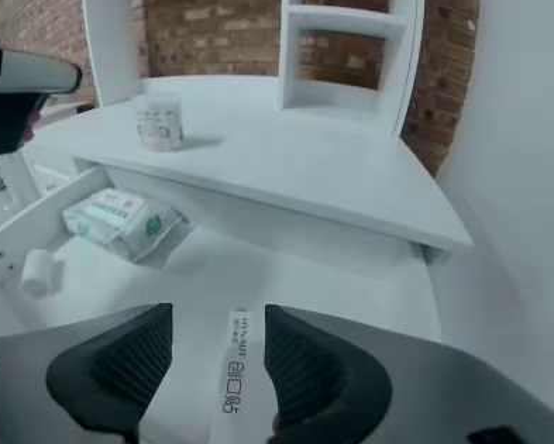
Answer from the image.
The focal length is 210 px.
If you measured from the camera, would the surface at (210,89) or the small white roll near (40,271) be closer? the small white roll near (40,271)
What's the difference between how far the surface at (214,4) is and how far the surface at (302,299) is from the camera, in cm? 26.1 centimeters
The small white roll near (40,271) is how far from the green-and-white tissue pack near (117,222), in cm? 14.2 centimeters
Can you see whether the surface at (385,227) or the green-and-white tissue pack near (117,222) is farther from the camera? the green-and-white tissue pack near (117,222)
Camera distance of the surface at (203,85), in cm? 67.9 centimeters
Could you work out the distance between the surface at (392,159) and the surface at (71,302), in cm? 53.4 centimeters
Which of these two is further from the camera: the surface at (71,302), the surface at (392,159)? the surface at (392,159)
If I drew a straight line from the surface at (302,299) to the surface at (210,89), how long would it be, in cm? 77.4 centimeters
